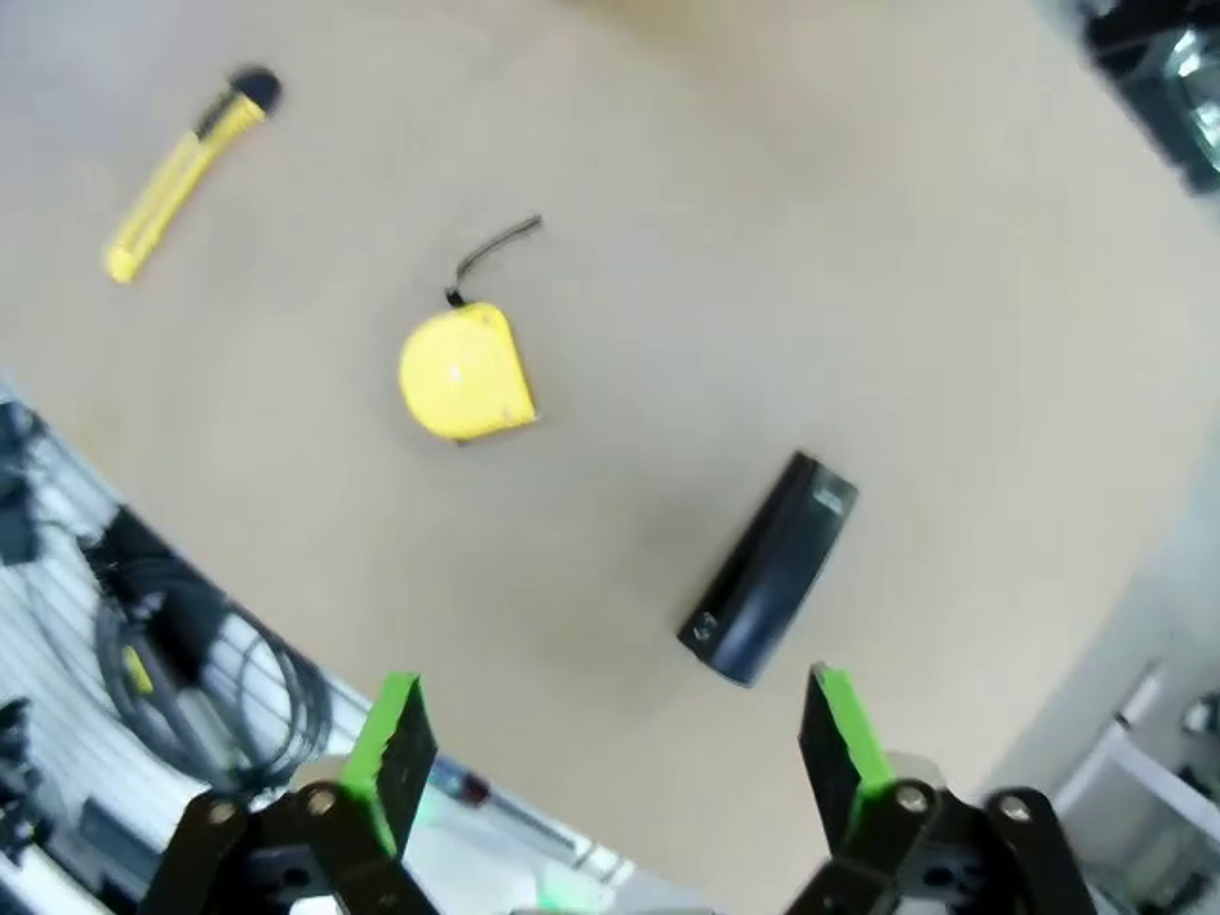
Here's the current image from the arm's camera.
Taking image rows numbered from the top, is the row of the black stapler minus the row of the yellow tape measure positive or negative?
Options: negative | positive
positive
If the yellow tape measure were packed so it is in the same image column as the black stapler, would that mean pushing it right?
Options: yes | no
yes
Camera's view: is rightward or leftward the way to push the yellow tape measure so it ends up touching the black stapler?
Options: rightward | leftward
rightward
